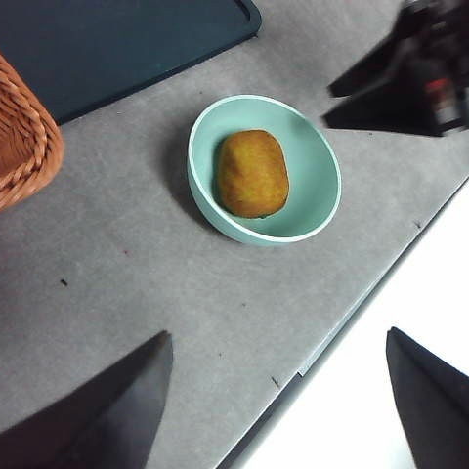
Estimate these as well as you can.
Getting the wicker basket at [12, 142] to the teal bowl at [309, 209] means moving it which way on screen, right or left?
Right.

Does 10 cm of forward motion undershoot the teal bowl at [309, 209], in terms of where the gripper's fingertips end up?
Yes.

what vertical direction in the picture gets the gripper closer to the wicker basket at [12, 142], down or up?
Up.

